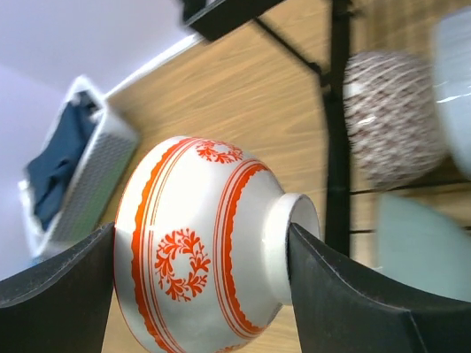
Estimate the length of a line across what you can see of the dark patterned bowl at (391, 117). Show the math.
Real size ≈ 10.0 cm
Edge pixels: (379, 51), (405, 183)
Apparent size = √((405 - 379)² + (183 - 51)²) = 135 px
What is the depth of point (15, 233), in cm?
83.8
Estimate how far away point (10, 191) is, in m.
0.840
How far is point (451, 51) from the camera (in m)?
0.199
